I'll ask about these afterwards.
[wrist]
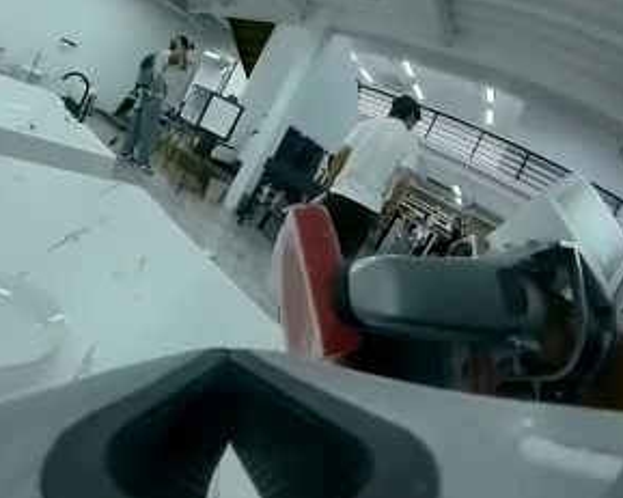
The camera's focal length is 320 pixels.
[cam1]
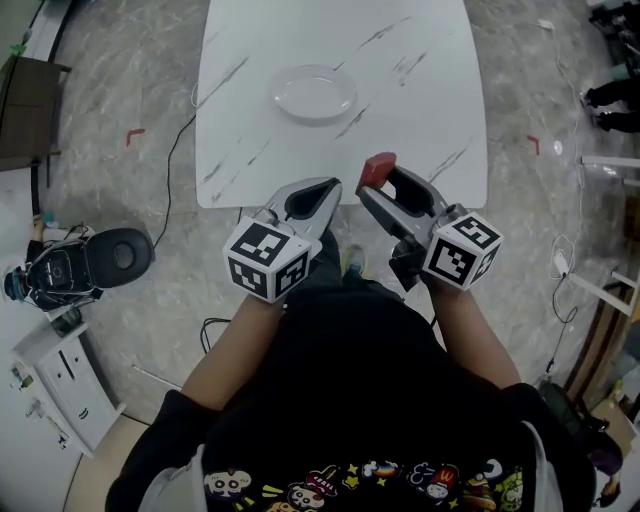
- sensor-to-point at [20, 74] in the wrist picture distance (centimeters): 306
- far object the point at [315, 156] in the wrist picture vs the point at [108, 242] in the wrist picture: point at [315, 156] in the wrist picture
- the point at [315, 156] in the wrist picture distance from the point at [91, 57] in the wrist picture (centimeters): 393
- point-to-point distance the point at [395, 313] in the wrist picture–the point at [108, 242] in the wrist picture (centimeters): 50
